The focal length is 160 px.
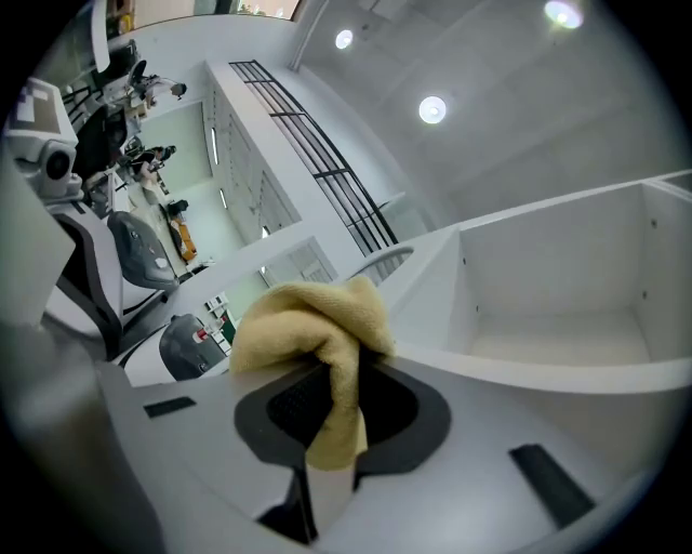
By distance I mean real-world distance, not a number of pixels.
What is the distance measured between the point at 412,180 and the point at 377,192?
0.840 m

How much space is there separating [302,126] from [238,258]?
2643 millimetres

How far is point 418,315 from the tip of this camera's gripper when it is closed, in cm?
12.7

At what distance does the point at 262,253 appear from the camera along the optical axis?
1452mm

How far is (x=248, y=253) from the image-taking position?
1.388m

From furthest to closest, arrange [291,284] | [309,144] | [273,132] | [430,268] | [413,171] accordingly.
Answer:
1. [413,171]
2. [309,144]
3. [273,132]
4. [430,268]
5. [291,284]

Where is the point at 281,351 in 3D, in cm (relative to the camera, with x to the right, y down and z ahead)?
(-3.6, 4.4, 8.3)

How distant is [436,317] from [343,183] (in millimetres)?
2634

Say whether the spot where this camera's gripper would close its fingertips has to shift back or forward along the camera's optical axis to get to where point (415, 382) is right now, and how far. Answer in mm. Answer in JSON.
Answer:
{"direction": "back", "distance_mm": 47}

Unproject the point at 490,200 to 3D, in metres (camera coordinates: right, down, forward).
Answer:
(2.518, -1.258, 2.158)

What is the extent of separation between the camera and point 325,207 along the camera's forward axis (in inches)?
74.74

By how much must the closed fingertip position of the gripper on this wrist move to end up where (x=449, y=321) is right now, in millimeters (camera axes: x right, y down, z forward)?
(172, 25, 123)

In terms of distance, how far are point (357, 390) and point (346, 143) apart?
3721 millimetres

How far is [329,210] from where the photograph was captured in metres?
1.911

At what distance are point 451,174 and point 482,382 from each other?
3441 millimetres

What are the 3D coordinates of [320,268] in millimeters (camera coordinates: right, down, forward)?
(-353, -55, 2250)

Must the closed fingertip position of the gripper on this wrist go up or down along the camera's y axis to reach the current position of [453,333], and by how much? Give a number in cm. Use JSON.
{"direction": "down", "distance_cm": 4.9}

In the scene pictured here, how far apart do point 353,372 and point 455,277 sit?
0.265 meters

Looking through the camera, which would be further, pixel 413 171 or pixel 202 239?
pixel 202 239

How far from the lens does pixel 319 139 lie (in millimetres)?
2374

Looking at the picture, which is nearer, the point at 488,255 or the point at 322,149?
the point at 488,255

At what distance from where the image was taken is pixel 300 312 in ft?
0.305

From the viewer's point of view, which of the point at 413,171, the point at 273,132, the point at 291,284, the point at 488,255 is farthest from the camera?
the point at 413,171

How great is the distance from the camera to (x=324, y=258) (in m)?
1.824

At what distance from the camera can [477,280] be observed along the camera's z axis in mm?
307

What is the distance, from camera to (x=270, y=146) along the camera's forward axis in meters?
1.743
